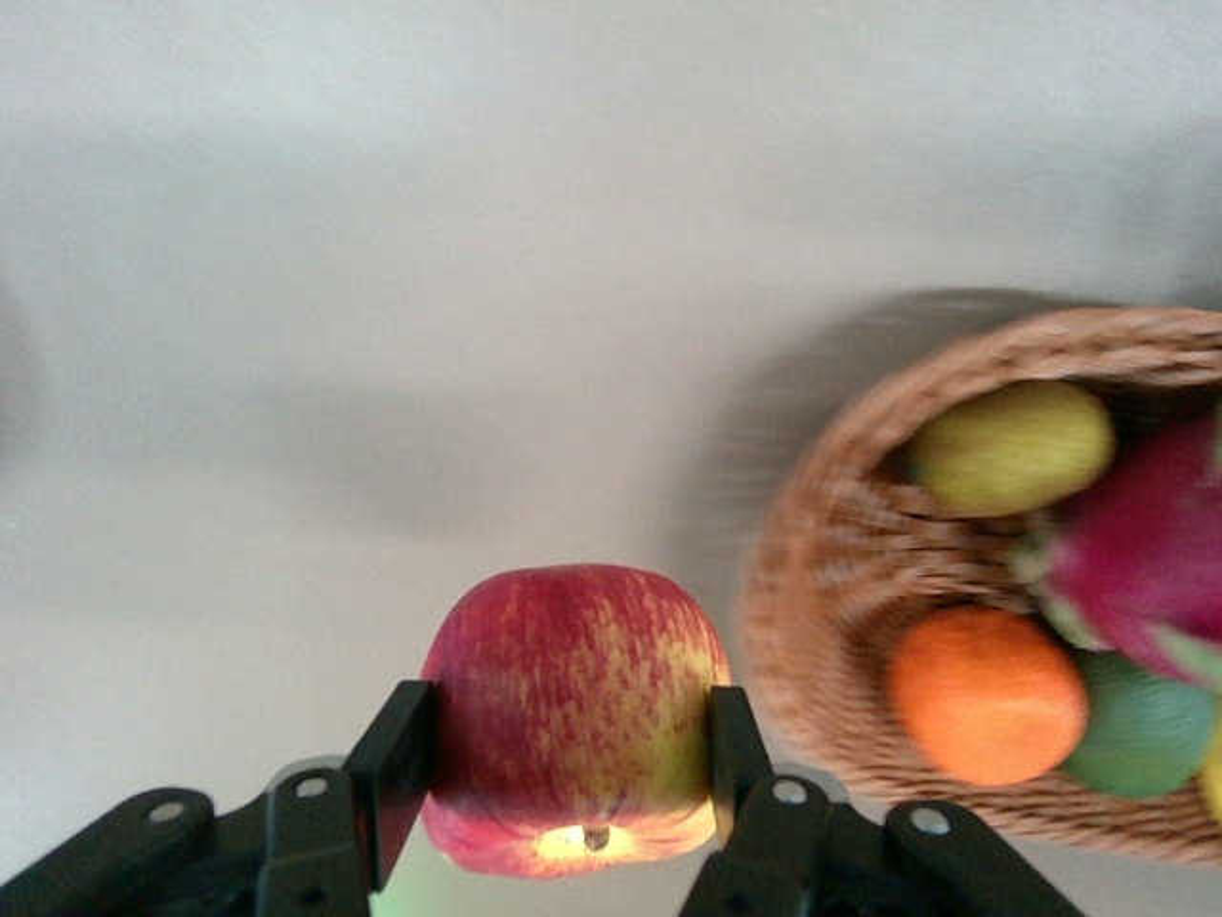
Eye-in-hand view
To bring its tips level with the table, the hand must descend 19cm.
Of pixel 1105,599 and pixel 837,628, pixel 837,628 is lower.
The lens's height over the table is 31cm.
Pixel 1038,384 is 5cm above the table.
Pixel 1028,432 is 7cm above the table.
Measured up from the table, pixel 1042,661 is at 6cm.
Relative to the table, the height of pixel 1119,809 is 5cm.
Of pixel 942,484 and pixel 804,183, pixel 942,484 is higher.
